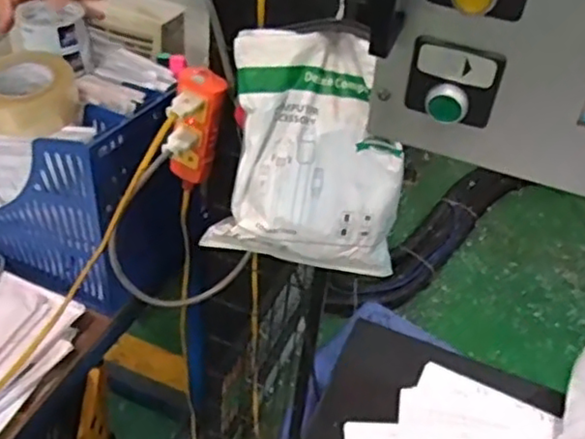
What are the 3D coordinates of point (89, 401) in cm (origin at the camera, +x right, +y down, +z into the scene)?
(-42.9, 38.5, 140.5)

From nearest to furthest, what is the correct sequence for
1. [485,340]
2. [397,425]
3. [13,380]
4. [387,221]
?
[397,425] < [387,221] < [13,380] < [485,340]

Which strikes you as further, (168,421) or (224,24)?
(168,421)

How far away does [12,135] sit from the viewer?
850mm

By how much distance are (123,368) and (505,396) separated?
1.41 meters

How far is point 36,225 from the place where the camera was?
971 mm

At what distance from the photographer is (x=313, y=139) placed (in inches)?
28.03

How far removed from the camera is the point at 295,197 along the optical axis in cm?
71.9

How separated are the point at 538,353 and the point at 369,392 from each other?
1684mm

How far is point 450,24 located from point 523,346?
6.108 ft

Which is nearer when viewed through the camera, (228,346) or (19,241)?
(19,241)

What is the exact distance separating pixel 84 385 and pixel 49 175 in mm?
677

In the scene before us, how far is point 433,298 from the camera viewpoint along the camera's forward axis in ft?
7.31

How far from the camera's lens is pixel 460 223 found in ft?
7.97

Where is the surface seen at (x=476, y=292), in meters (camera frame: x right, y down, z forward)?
(0.656, 0.261, 2.341)

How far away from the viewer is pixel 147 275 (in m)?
1.10

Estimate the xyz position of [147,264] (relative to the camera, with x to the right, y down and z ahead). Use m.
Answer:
(-0.238, 0.074, 1.091)

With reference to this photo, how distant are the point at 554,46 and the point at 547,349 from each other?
6.102ft

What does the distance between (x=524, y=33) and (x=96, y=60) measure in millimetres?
769

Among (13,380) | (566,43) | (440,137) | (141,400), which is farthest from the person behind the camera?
(141,400)

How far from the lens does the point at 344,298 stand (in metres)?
2.04

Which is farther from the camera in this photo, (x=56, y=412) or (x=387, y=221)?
(x=56, y=412)

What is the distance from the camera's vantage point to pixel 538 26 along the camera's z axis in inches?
15.50
